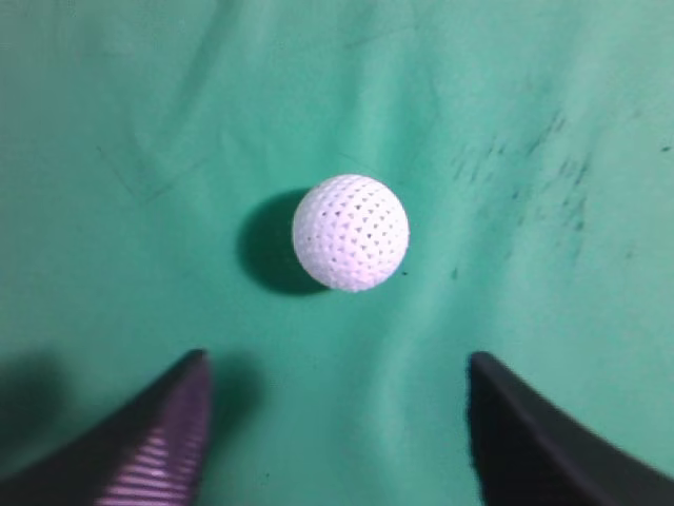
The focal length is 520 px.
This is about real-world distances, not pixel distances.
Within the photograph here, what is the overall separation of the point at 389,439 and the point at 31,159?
17.8 centimetres

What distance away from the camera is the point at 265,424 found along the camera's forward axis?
0.20 metres

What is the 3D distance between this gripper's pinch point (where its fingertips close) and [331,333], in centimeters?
8.7

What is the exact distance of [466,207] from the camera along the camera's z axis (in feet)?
0.69

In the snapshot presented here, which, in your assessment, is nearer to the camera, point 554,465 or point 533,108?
point 554,465

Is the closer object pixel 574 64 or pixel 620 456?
pixel 620 456

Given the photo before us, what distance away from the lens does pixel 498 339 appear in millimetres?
209

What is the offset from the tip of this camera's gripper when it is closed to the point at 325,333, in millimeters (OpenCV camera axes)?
(-4, 14, 86)

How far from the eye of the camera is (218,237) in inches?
7.97

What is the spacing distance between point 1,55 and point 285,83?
0.11 metres

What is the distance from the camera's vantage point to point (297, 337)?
0.21 metres

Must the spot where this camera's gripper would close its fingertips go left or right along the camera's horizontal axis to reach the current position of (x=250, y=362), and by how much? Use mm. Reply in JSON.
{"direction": "left", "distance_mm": 34}

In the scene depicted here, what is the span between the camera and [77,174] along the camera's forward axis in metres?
0.20

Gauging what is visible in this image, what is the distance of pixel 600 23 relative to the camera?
0.693 ft

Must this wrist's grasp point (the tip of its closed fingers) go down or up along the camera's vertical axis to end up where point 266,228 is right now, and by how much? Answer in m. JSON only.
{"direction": "up", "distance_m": 0.028}

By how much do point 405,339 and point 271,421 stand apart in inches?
2.45

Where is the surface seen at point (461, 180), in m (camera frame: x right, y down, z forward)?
(0.050, -0.022, 0.210)

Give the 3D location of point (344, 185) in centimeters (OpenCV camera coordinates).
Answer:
(0.2, -1.7, 17.5)

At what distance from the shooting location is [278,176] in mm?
205

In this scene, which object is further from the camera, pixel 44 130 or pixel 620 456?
pixel 44 130

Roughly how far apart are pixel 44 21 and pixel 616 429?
0.916ft

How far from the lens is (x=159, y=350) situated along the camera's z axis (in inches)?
7.93

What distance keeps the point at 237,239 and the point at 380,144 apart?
6.9 cm

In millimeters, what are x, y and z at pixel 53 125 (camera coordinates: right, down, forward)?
(-112, -42, 204)

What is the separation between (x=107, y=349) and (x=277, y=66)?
12.9cm
